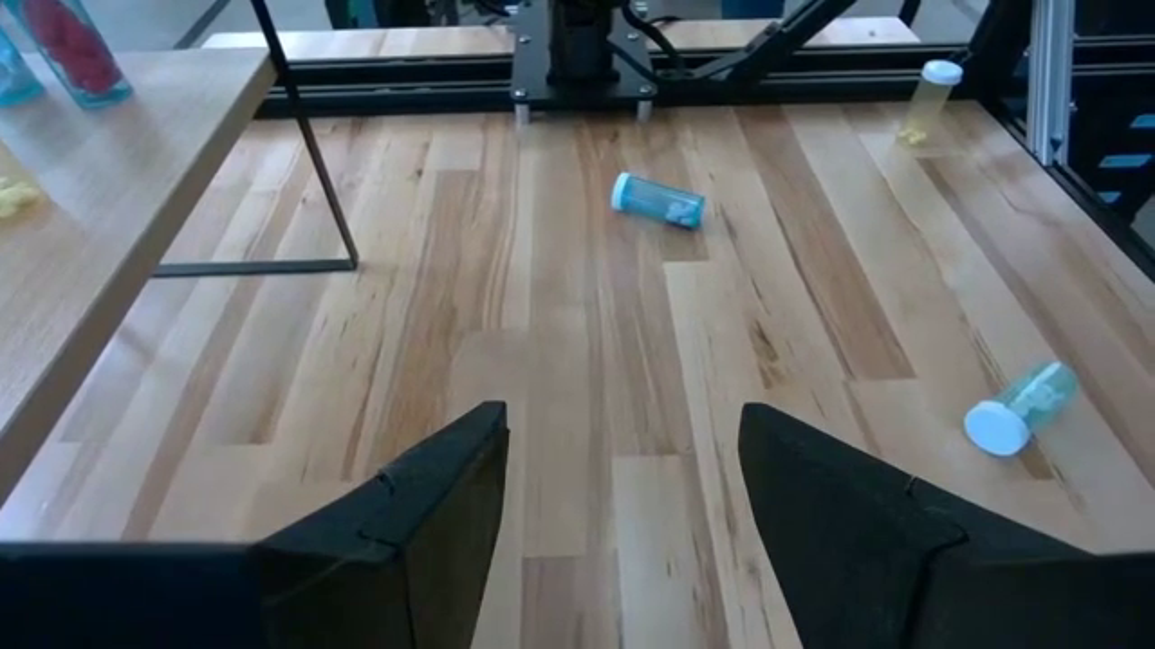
Q: Would getting the yellow bottle @ (941, 80) to the blue bottle @ (1000, 422) involve moving it closer to the camera or farther from the camera?
A: closer
Q: Does the blue bottle @ (1000, 422) have a width larger than 0.01m? Reply YES or NO.
A: YES
Q: Considering only the image's vertical axis, to reach the blue bottle @ (1000, 422), which way does the yellow bottle @ (941, 80) need to move?
A: down
Q: Assuming the camera doesn't move, which way should the yellow bottle @ (941, 80) be pushed sideways so it sits in the horizontal centre of the image?
A: left
Q: If the camera stays put, does the blue bottle @ (1000, 422) need to go right or left to end up horizontally centred?
A: left
